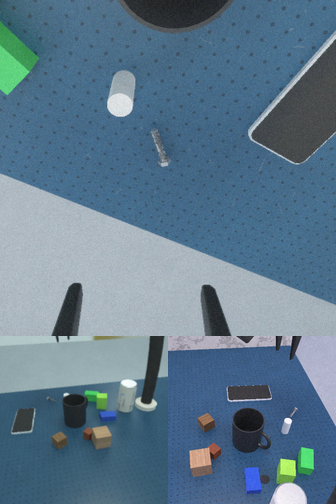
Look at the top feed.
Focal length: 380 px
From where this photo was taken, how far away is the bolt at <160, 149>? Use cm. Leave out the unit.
41.4
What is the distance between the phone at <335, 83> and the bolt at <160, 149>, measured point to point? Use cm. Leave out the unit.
17.9
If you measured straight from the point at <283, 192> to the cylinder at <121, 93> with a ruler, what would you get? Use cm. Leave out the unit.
24.2
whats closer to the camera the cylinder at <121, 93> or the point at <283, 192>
cylinder at <121, 93>
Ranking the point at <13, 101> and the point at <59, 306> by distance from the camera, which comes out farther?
point at <59, 306>
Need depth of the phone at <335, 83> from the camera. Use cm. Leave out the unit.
37.7
